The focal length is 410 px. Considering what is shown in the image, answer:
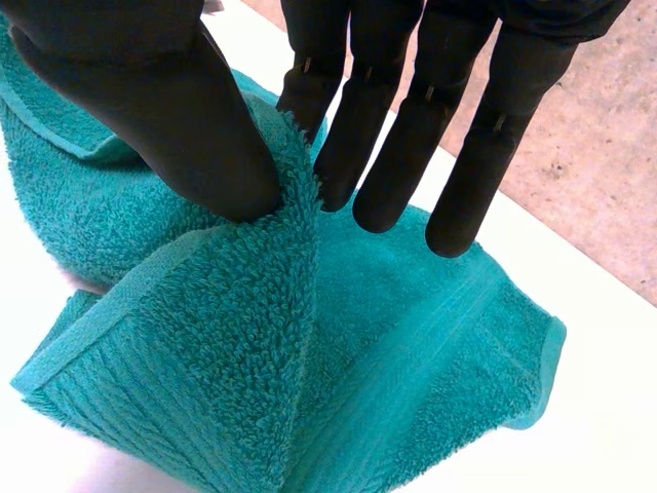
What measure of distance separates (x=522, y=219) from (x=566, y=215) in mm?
71

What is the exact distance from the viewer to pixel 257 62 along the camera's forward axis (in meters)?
0.581

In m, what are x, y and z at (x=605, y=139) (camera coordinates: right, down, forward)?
(0.385, -0.143, 0.550)

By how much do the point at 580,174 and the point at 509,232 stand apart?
15.4 cm

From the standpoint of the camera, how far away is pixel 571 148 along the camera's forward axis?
1.889ft

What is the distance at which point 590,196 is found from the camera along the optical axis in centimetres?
57.5

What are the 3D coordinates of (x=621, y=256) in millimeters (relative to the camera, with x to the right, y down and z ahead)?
(423, 19, 570)

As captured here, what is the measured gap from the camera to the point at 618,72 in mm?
525

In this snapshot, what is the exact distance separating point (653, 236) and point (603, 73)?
231 mm

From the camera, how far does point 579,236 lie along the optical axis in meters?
0.595

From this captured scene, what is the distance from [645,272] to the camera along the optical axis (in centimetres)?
55.8

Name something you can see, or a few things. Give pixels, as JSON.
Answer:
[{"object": "towel", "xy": [258, 359]}]

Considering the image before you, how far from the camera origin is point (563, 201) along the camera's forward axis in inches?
23.52

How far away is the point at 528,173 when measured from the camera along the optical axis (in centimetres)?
61.7

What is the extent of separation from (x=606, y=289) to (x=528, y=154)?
0.221 meters
